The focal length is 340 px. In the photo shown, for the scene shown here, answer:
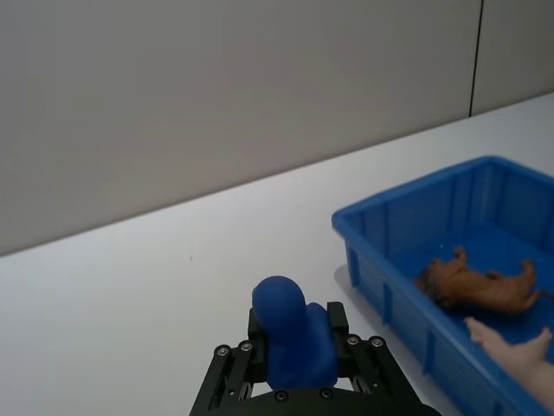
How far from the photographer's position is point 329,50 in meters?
0.459

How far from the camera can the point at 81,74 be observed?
38.3 cm

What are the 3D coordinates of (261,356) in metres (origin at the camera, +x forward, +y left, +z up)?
(0.149, 0.007, -0.067)

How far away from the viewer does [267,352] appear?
155 mm

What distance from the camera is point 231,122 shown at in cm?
46.3

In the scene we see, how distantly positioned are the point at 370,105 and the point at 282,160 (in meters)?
0.157

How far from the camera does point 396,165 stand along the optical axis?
0.473 meters

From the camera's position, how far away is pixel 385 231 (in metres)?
0.290

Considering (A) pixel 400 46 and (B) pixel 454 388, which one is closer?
(B) pixel 454 388

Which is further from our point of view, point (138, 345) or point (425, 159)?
point (425, 159)

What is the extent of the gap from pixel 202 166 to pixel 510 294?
0.380 metres

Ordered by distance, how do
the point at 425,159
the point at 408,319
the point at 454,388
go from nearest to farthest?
1. the point at 454,388
2. the point at 408,319
3. the point at 425,159

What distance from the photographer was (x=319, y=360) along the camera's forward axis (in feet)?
0.504

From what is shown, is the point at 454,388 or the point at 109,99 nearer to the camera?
the point at 454,388

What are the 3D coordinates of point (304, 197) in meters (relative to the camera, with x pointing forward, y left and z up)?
(0.441, -0.033, 0.007)

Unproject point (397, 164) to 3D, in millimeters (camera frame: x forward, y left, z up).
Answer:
(475, -166, 54)

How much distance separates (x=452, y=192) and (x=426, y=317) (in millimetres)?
162

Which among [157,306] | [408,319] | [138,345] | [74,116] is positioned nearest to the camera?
[408,319]

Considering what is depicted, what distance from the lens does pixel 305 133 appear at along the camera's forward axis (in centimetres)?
50.4

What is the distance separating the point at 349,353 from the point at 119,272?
0.976 ft

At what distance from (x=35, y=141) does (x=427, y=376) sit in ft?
1.515

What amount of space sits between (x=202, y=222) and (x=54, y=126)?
206 millimetres

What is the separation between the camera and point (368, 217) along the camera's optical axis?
27.6cm
